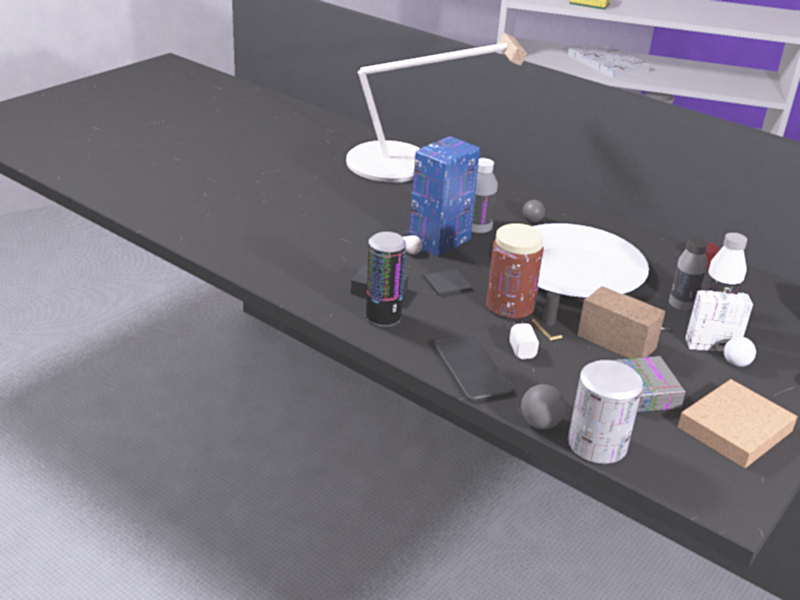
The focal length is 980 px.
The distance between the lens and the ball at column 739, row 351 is 1.38 metres.
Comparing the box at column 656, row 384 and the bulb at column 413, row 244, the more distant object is the bulb.
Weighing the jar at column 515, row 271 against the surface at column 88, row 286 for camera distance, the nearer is the jar at column 515, row 271.
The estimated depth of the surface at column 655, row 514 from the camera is 1.17 metres.
